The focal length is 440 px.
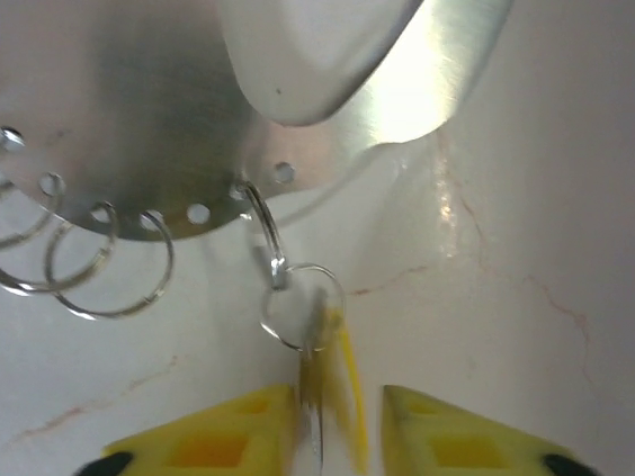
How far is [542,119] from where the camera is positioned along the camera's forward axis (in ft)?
0.360

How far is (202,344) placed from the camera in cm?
10.4

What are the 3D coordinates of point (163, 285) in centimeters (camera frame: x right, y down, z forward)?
(-3.3, 1.0, 9.7)

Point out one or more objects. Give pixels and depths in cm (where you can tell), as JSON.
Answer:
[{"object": "keyring", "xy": [109, 314]}, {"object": "small split ring", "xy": [265, 316]}, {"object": "tiny yellow key", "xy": [355, 384], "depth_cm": 11.9}]

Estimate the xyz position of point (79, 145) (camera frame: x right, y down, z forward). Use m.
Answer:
(-0.045, -0.017, 0.085)

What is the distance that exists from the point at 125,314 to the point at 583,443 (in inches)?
6.30

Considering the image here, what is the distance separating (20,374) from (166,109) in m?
0.064

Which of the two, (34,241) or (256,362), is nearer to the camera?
(34,241)

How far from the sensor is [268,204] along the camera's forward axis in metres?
0.098

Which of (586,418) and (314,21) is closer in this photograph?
(314,21)

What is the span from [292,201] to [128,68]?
0.134ft

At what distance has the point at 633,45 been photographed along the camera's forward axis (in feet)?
0.362

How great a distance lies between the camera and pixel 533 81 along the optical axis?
0.106m

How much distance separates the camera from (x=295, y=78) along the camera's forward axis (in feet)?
0.301

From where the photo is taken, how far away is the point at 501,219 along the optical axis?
115 millimetres

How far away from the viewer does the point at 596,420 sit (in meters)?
0.151

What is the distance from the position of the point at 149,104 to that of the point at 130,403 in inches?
2.67
